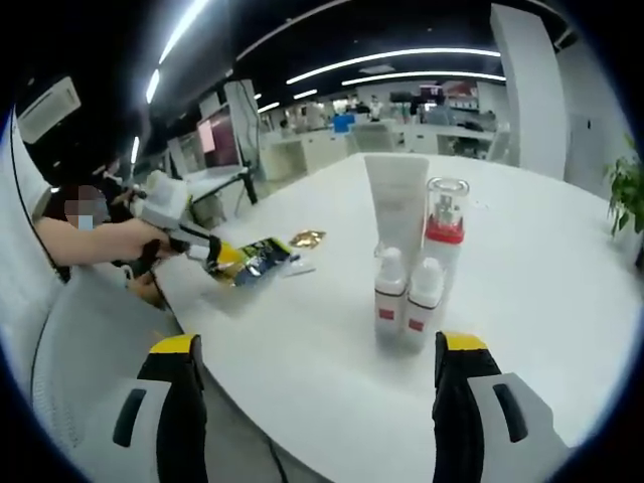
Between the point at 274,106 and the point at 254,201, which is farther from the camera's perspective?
the point at 274,106

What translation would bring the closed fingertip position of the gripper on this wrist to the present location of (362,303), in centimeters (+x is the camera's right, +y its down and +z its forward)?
(5.0, 2.9, 15.4)

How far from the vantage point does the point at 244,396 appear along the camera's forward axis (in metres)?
0.188

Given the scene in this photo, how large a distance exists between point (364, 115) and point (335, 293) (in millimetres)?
3243

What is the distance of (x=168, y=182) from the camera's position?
23.6 cm

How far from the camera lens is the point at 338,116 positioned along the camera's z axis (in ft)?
8.240

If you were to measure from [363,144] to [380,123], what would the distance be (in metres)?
0.297

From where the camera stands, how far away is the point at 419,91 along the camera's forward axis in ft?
11.789

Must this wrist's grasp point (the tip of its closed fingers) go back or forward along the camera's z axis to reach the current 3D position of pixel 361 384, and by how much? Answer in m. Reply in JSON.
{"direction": "forward", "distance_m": 0.057}

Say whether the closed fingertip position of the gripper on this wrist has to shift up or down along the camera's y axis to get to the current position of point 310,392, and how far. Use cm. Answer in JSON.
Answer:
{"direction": "down", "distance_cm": 10.5}

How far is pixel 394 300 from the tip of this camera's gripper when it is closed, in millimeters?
80

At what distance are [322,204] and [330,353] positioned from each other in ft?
1.450

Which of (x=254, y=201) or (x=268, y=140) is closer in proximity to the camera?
(x=254, y=201)

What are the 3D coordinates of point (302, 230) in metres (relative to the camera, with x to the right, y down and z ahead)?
(-0.037, -0.027, 0.492)

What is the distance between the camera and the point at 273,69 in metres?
3.410

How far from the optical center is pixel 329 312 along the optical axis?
281mm

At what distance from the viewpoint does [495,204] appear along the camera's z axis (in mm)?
416

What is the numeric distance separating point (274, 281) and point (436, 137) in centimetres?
231.0

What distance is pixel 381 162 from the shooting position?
179 mm

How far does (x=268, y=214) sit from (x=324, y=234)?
0.244 metres

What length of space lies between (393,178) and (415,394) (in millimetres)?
215

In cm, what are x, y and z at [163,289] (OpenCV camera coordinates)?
(-36.7, 11.1, 40.1)

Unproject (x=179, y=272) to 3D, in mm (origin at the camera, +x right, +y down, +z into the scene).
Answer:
(-349, 75, 453)

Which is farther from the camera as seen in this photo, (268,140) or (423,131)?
(268,140)

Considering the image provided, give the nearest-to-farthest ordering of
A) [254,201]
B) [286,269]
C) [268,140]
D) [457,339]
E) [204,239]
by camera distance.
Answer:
[457,339] < [204,239] < [286,269] < [254,201] < [268,140]

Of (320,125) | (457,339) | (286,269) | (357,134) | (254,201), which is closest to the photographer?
(457,339)

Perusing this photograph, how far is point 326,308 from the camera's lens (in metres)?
0.288
